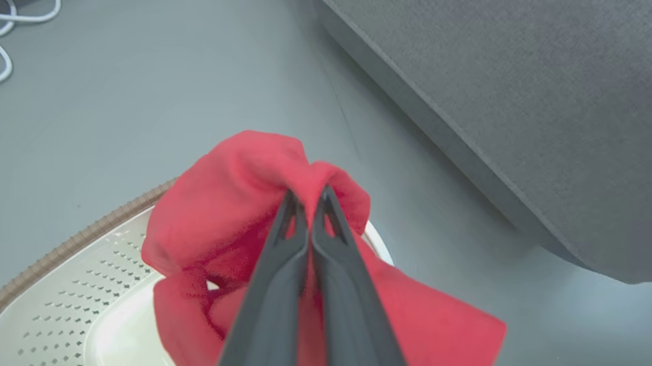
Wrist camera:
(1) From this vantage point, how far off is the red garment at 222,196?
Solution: ~4.6 inches
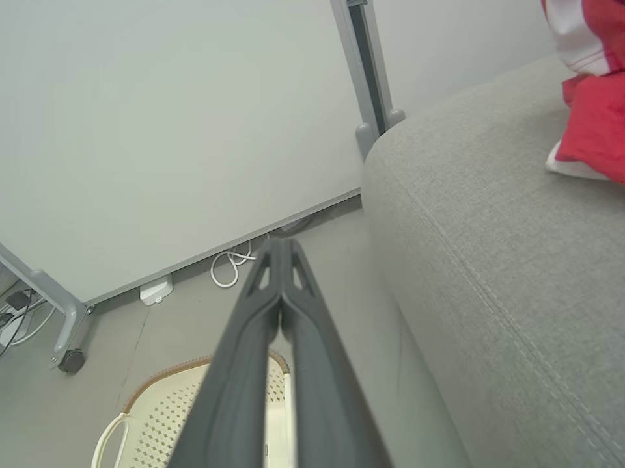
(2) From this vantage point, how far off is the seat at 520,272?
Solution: ~9.1 inches
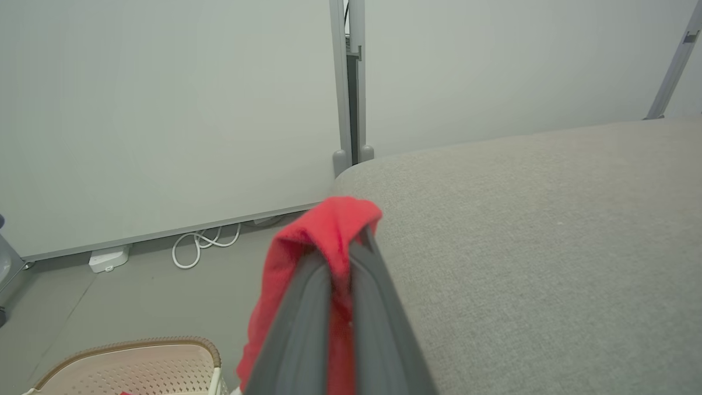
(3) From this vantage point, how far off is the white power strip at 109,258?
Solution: ~31.1 inches
